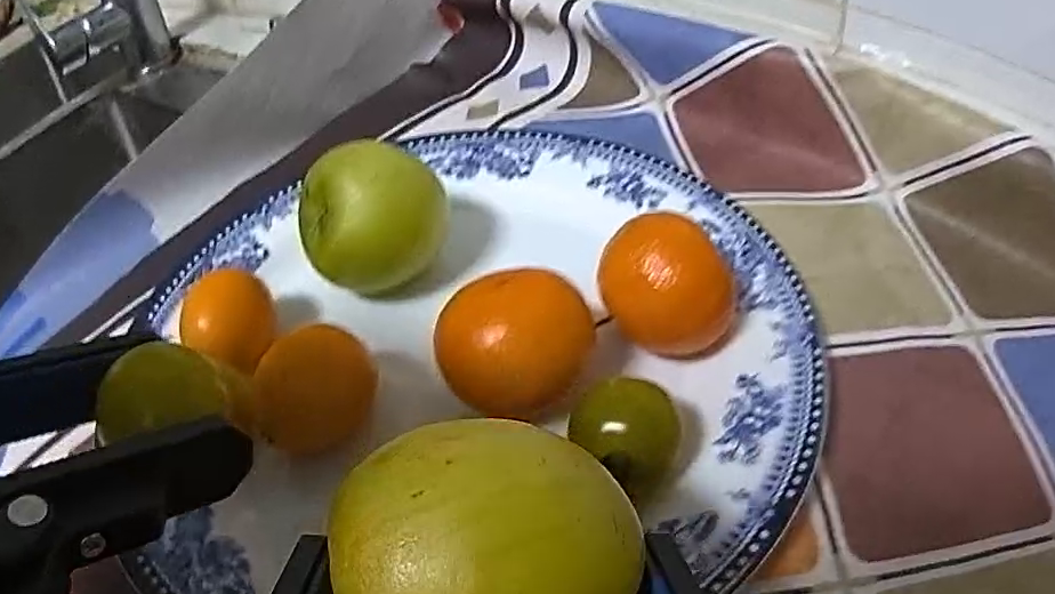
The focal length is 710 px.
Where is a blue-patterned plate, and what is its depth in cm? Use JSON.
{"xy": [529, 194], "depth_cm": 25.5}
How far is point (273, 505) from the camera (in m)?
0.180
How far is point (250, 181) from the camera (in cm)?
30.8
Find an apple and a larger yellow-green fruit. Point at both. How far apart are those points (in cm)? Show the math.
Apple: pixel (370, 205), depth: about 20.6 cm
Larger yellow-green fruit: pixel (484, 545), depth: about 9.3 cm
Offset in the image plane: about 7.9 cm
Depth offset = 20.6 - 9.3 = 11.3 cm
Straight-line distance = sqrt(offset in the image plane^2 + depth offset^2) = sqrt(7.9^2 + 11.3^2) = 13.8 cm
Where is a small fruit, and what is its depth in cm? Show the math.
Pixel: (516, 334)
Edges: (457, 396), (570, 283)
Apparent size = sqrt((570 - 457)^2 + (396 - 283)^2) = 160 px
Actual size: about 4.1 cm
Distance = focal length * actual size / apparent size = 710 * 4.1 / 160 = 18.2 cm
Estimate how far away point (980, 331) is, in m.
0.191
